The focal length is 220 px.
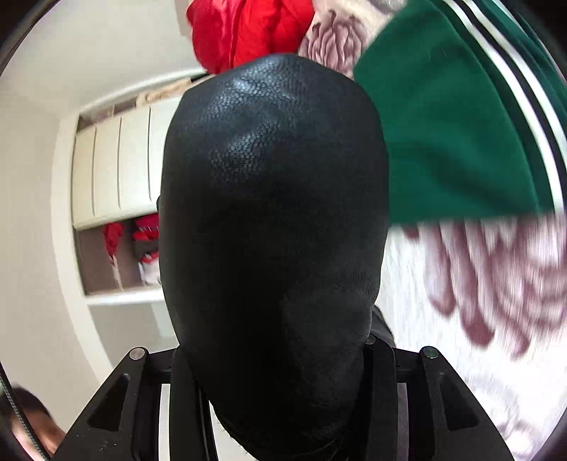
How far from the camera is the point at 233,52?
66.3 cm

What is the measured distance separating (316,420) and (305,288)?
2.26 inches

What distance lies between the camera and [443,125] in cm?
18.8

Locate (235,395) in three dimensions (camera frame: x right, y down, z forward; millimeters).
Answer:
(-16, 58, 62)

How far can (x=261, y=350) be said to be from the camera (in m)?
0.061

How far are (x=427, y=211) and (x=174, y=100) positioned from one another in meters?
2.147

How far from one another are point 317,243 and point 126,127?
225.4 centimetres

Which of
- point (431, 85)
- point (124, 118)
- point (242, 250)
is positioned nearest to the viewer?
point (242, 250)

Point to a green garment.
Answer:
(461, 134)

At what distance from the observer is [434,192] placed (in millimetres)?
237

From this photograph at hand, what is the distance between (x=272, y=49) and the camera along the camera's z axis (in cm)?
64.1

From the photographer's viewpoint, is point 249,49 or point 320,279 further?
point 249,49

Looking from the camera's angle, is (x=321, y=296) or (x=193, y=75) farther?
(x=193, y=75)

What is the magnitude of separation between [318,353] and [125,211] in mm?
1981

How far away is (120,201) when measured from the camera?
1.488m

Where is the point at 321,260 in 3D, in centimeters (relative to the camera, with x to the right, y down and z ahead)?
(1.2, 0.7, 6.2)

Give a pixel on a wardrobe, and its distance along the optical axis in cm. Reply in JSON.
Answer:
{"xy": [117, 170], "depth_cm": 145.6}

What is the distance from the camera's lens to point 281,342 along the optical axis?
0.199 ft

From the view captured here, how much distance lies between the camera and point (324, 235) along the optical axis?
61 millimetres
